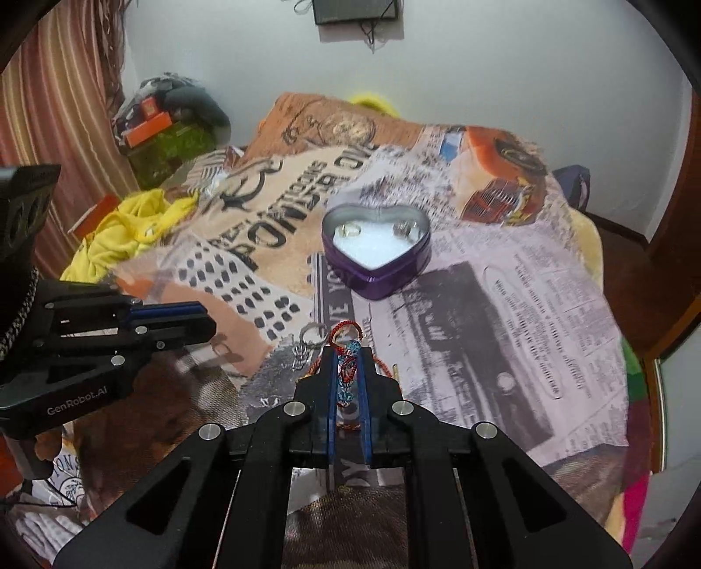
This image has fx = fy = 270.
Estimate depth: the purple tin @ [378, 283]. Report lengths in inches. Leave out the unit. 8.1
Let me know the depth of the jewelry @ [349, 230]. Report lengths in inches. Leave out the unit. 9.9
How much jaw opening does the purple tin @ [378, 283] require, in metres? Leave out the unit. 0.092
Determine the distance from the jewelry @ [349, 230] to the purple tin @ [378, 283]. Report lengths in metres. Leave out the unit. 0.071
